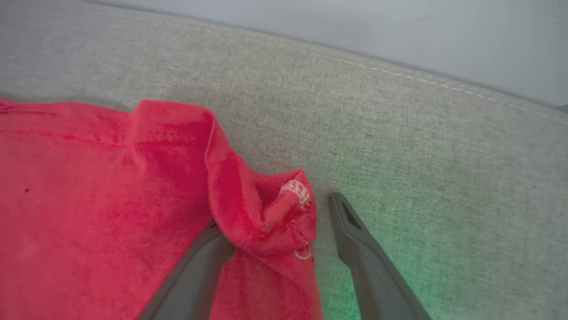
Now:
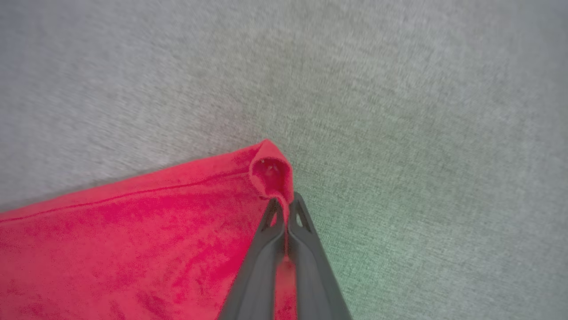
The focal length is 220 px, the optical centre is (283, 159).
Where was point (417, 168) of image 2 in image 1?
out of view
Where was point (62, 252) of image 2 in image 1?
out of view
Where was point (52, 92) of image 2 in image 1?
out of view
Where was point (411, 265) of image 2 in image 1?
out of view
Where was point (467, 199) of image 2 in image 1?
out of view
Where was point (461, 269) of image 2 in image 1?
out of view
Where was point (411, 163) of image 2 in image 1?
out of view
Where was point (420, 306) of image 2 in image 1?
out of view
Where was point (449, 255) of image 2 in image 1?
out of view
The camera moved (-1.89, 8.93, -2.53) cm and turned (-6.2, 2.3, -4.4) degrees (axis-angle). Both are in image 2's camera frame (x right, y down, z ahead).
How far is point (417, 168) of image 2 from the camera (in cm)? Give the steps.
Match in image 1: out of view, so can't triangulate
Depth ~ 12.3 cm
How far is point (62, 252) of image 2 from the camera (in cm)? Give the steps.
Match in image 1: out of view, so can't triangulate
Depth ~ 11.3 cm
